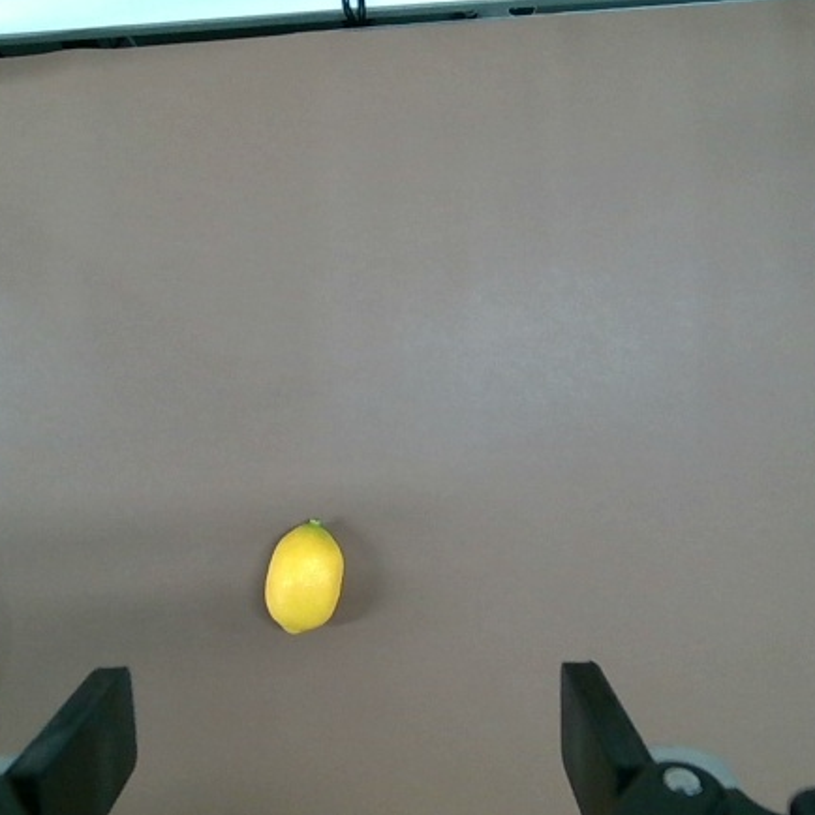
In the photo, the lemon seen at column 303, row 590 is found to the left of the gripper.
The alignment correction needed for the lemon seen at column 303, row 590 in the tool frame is 5.9 centimeters to the left and 12.8 centimeters down.
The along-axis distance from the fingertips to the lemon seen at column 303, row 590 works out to 39.6 centimeters.
